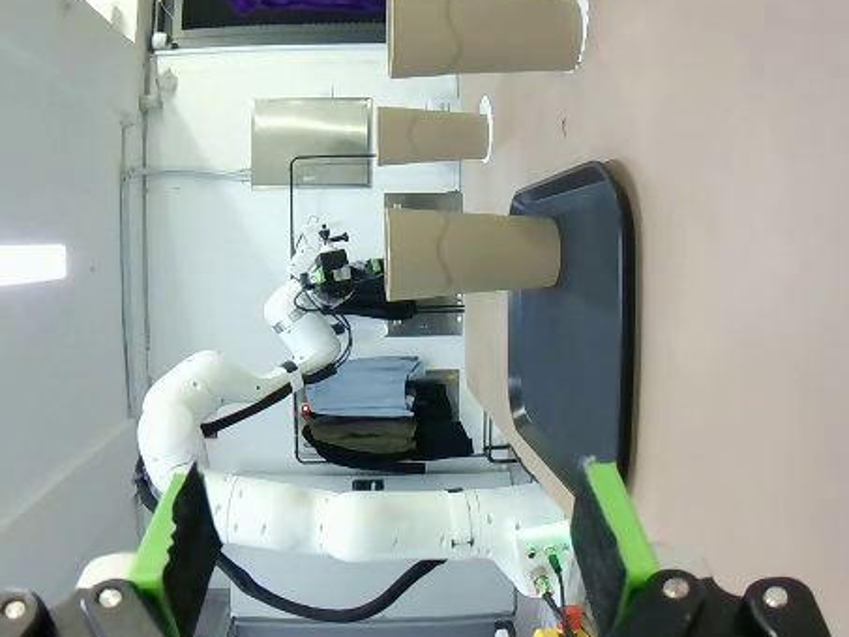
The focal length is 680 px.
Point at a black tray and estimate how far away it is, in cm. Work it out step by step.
Location: (568, 328)
Opposite edges: (571, 171), (571, 486)
Size in the image = 486 - 171 = 315 px
True size: about 25.8 cm
Depth = focal length * true size / size in the image = 680 * 25.8 / 315 = 55.7 cm
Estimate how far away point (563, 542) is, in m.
0.95
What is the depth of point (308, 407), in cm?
407.3
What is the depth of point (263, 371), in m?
4.32
